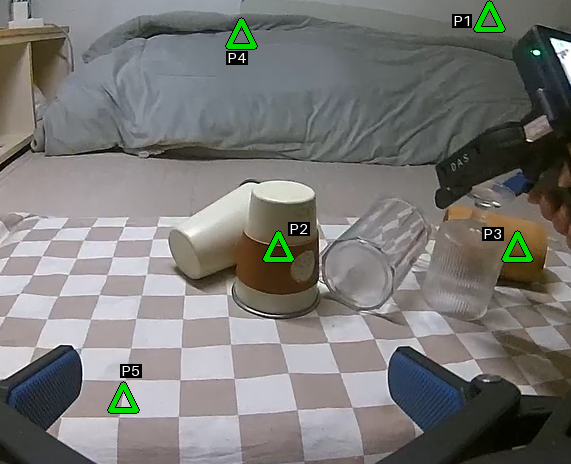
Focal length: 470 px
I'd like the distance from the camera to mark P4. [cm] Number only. 127.8
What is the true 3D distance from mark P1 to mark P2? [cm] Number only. 158.6
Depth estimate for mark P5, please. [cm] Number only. 29.7
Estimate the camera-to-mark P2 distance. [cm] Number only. 39.0
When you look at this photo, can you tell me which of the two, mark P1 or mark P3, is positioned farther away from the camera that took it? mark P1
